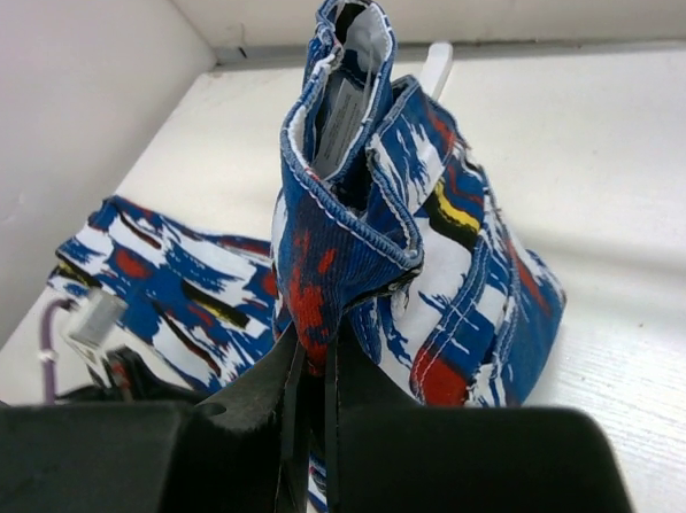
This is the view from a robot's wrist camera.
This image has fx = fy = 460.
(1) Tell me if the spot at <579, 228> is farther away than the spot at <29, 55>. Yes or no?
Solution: No.
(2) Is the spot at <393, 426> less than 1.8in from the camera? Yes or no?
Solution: Yes.
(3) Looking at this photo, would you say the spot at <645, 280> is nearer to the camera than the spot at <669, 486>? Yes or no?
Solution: No.
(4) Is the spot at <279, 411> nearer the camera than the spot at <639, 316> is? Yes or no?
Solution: Yes.
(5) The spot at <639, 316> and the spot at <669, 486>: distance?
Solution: 4.9in.
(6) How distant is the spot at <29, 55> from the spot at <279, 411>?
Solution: 33.3in.
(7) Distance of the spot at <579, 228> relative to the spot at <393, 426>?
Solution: 17.8in.
